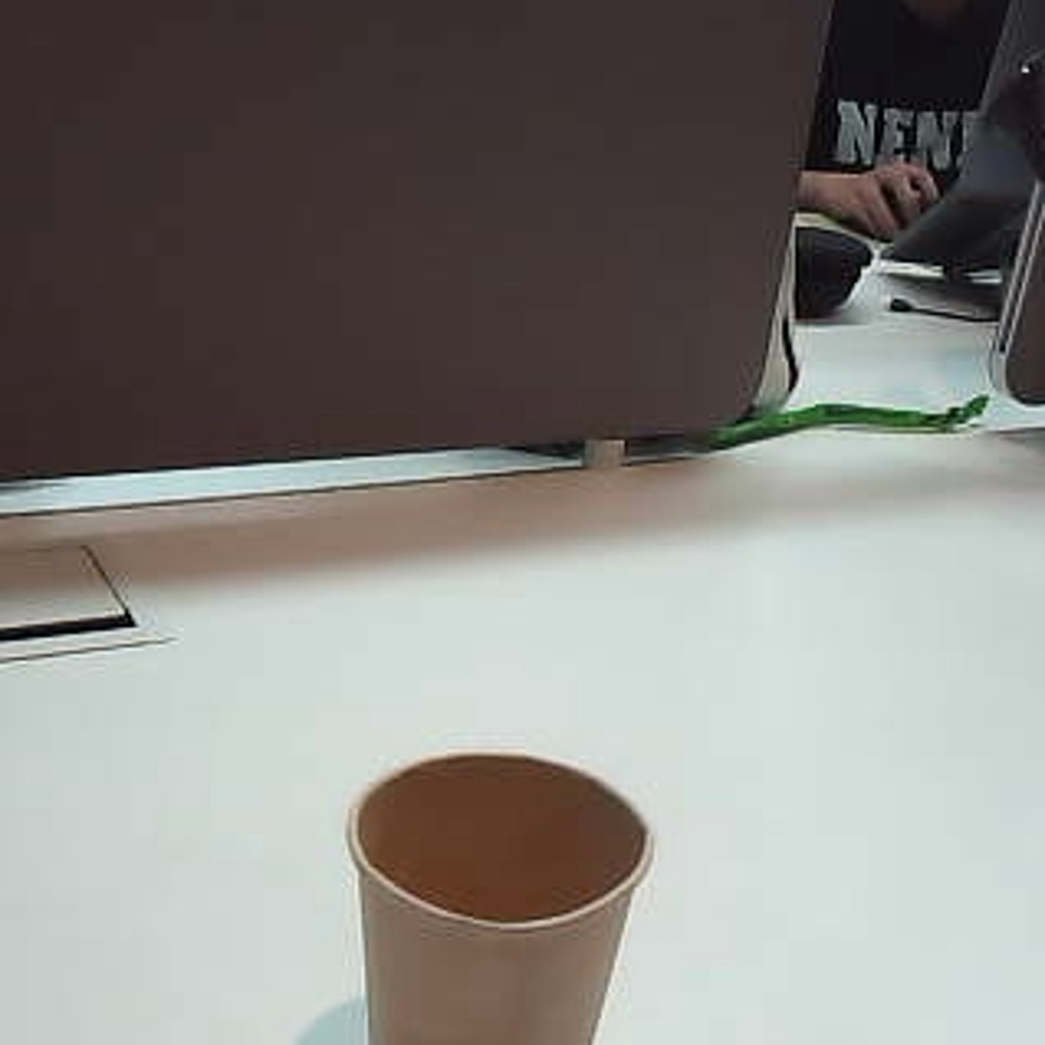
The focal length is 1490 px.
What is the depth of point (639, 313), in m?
0.850
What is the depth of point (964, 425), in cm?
104.7
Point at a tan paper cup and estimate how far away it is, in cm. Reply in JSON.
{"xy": [497, 859], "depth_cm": 39.9}
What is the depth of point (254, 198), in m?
0.717
